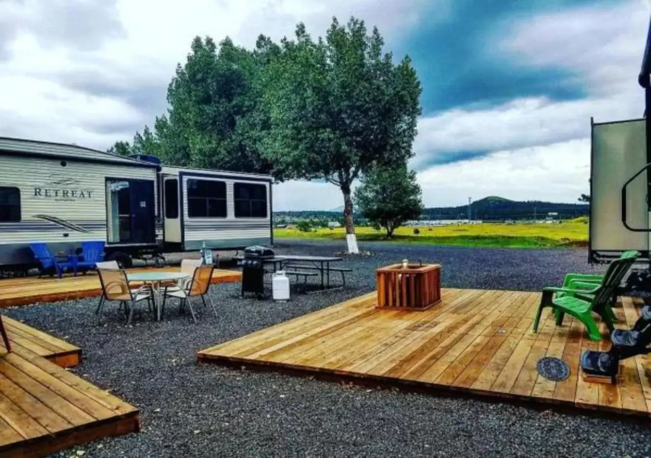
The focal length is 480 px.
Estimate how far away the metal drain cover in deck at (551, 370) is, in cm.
363.5
